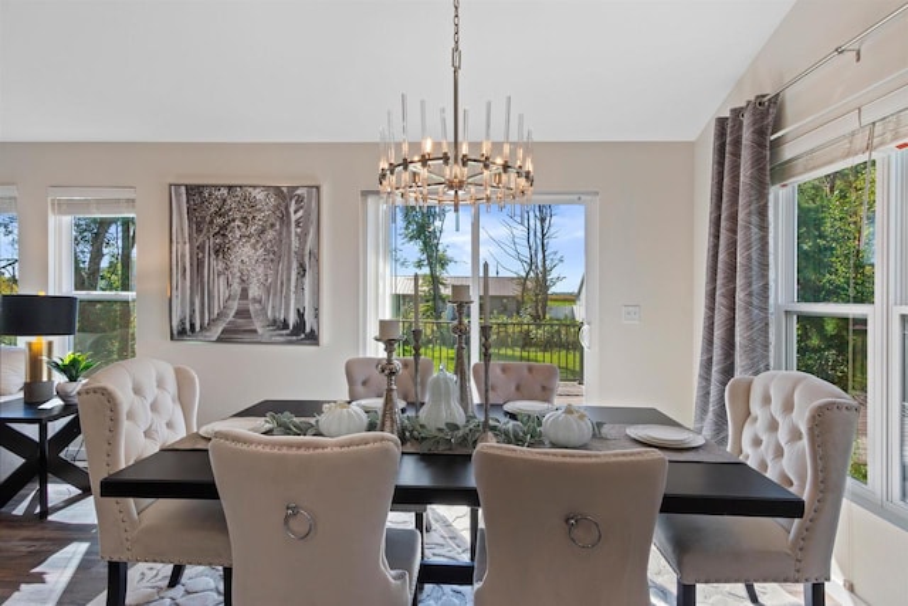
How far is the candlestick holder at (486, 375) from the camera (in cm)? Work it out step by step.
Edge pixels: (487, 321), (487, 441)
Actual span ≈ 39.3 cm
Apparent span = 441 − 321 = 120 px
Focal length ≈ 500 px
Distance = focal length × actual span / apparent span = 500 × 39.3 / 120 = 163.8 cm
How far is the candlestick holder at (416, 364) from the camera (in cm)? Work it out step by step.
Edge pixels: (417, 326), (417, 411)
Actual span ≈ 31.0 cm
Apparent span = 411 − 326 = 85 px
Distance = focal length × actual span / apparent span = 500 × 31.0 / 85 = 182.4 cm
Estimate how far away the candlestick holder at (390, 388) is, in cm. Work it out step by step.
Edge pixels: (389, 338), (389, 433)
Actual span ≈ 31.9 cm
Apparent span = 433 − 338 = 95 px
Distance = focal length × actual span / apparent span = 500 × 31.9 / 95 = 167.9 cm
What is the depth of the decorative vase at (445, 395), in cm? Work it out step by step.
Edge pixels: (442, 367), (442, 428)
Actual span ≈ 21.5 cm
Apparent span = 428 − 367 = 61 px
Distance = focal length × actual span / apparent span = 500 × 21.5 / 61 = 176.2 cm
